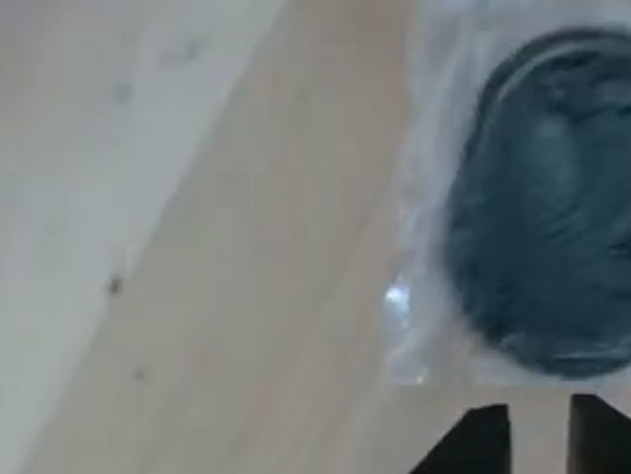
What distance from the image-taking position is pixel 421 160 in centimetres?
19.2

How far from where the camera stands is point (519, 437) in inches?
7.12

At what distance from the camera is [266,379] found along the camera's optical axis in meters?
0.186

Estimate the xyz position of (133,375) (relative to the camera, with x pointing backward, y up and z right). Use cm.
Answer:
(-18.8, -3.5, -4.4)

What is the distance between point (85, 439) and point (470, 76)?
13.5 centimetres

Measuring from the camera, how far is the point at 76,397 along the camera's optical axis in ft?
0.618

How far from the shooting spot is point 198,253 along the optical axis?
19.1 cm

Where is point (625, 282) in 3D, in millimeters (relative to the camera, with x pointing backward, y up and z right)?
(-177, -12, 81)

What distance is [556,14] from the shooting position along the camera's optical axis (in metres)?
0.196

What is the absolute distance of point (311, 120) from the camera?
0.195m

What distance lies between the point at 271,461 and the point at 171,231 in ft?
0.208

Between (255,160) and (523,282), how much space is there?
7.6 centimetres

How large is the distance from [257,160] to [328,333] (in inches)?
1.89

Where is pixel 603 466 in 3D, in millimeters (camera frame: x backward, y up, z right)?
(-77, -26, 33)

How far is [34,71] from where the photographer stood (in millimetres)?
199

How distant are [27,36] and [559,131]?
0.448 feet

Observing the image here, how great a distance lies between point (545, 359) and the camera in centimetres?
17.9

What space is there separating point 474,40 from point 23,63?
115mm
